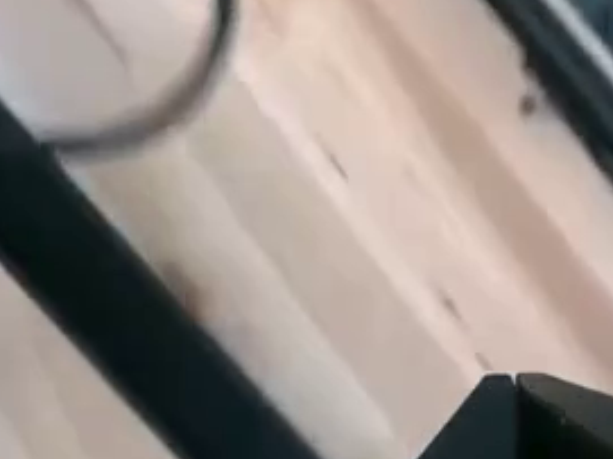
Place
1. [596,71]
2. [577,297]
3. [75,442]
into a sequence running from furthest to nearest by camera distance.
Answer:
[596,71] > [577,297] > [75,442]

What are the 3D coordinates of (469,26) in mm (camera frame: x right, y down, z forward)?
(92, -114, 407)

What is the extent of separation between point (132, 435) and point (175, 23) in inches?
8.11

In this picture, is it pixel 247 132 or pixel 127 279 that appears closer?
pixel 127 279

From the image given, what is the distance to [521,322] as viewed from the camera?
1.157 feet

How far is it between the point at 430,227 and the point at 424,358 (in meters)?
0.07

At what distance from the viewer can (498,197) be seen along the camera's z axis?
374 mm

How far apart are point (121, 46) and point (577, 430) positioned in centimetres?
35.8

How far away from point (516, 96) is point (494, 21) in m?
0.05

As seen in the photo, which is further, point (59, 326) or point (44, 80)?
point (44, 80)

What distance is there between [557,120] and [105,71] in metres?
0.23

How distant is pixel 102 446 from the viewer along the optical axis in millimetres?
332

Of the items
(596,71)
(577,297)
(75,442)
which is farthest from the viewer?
(596,71)

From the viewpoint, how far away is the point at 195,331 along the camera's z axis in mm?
348

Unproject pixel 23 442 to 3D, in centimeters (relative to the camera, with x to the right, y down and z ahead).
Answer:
(-11.8, 9.1, 33.2)

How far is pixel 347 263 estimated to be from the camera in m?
0.36

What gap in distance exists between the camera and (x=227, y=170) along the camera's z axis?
1.228 feet

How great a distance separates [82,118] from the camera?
0.38 meters

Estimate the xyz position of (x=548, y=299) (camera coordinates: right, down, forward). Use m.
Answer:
(0.123, 0.035, 0.357)

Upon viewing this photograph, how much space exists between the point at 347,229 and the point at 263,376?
8.2cm

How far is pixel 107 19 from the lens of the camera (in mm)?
399

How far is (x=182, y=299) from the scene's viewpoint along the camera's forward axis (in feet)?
1.16
